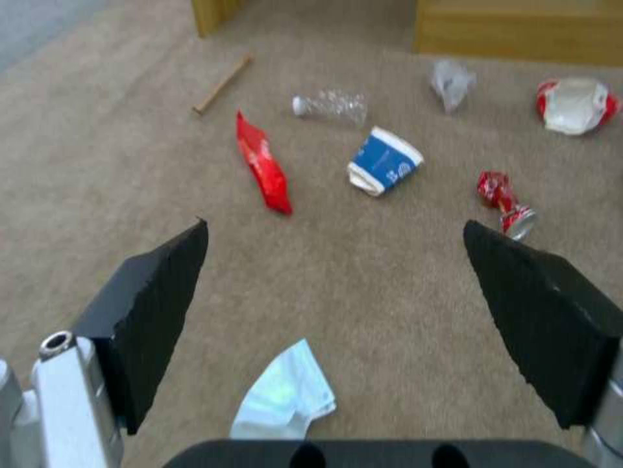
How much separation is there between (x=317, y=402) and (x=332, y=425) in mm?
29

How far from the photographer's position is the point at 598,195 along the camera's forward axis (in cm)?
53.7

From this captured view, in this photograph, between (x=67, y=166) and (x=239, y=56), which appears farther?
(x=239, y=56)

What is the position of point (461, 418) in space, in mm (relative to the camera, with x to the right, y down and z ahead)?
(177, 164, 364)

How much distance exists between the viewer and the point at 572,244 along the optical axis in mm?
486

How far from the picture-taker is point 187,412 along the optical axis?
38.8 centimetres

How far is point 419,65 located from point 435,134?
24.6 centimetres

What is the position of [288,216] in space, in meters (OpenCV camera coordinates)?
(-0.043, -0.022, 0.559)

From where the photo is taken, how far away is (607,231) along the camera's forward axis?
49.4 centimetres

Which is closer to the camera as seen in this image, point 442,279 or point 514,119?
point 442,279

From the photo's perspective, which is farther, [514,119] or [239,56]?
[239,56]

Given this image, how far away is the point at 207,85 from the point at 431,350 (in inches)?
29.47

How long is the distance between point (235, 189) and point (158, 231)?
0.150 m

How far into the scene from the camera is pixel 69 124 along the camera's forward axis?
2.559 ft

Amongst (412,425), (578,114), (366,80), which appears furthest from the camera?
(366,80)

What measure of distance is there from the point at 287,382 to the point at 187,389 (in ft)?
0.441

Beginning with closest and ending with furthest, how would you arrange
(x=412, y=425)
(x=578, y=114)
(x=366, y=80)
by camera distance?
1. (x=412, y=425)
2. (x=578, y=114)
3. (x=366, y=80)

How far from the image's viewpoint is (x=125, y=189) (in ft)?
2.057

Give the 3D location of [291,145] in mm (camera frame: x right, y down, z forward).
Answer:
(-44, -141, 670)

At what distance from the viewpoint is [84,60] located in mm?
992

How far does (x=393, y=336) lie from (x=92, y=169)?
0.674 m

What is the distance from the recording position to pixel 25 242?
0.561 m

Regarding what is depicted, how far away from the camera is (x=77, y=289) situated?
499 millimetres
